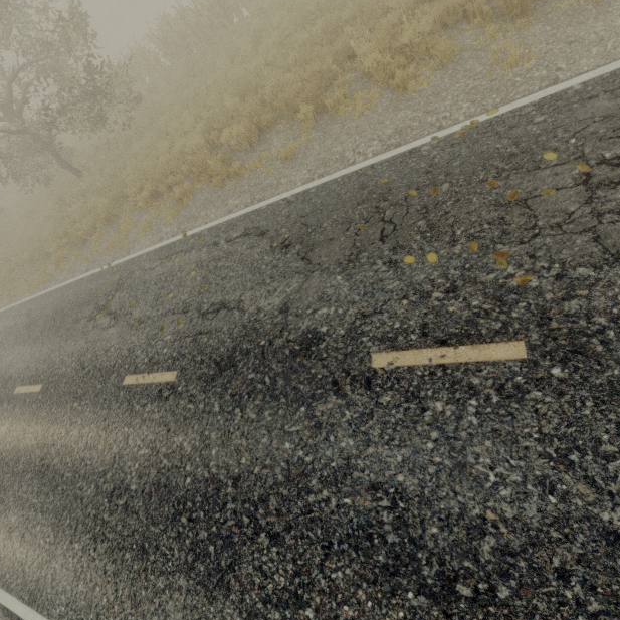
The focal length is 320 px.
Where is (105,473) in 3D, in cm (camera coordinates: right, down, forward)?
(-342, 273, 528)

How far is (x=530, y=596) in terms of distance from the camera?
2.37m

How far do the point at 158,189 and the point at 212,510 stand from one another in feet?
30.6

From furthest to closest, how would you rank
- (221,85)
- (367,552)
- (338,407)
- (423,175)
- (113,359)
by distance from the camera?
1. (221,85)
2. (113,359)
3. (423,175)
4. (338,407)
5. (367,552)

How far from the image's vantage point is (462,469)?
9.49 feet

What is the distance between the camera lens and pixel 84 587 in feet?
14.8

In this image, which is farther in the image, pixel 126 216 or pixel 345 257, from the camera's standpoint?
pixel 126 216

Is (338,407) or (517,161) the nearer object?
(338,407)

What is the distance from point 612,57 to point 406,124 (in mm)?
2680

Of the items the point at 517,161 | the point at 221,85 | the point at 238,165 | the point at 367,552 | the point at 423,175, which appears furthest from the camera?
the point at 221,85

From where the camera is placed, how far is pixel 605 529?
2328mm

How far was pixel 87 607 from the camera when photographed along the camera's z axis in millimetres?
4358

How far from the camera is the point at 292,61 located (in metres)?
8.74

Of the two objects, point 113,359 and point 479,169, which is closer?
point 479,169

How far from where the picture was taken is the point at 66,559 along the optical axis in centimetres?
492

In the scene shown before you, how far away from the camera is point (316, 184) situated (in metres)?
6.05

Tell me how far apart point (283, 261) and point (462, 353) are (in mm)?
3148

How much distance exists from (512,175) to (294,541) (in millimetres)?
4905

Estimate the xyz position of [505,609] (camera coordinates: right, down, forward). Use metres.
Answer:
(1.46, 2.24, 2.41)

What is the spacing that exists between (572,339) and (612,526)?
1.43 m

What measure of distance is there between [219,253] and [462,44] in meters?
5.97

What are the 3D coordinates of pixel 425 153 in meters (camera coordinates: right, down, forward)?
(1.77, -2.40, 4.98)

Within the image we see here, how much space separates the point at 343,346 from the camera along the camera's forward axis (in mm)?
4058
